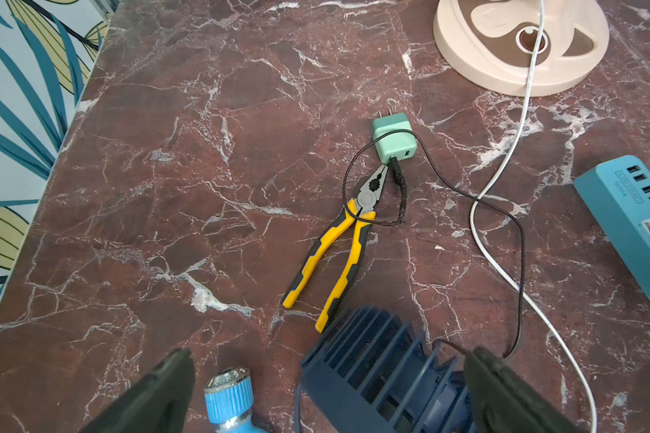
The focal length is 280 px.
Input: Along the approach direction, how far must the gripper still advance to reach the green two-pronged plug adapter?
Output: 24.4 centimeters
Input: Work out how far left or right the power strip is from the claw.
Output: 30.2 centimeters right
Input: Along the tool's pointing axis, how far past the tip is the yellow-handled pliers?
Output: 20.5 centimeters
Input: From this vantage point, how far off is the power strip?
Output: 26.9 centimeters
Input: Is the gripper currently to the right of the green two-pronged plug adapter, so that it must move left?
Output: no
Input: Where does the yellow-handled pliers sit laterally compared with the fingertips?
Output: 3.5 centimeters right
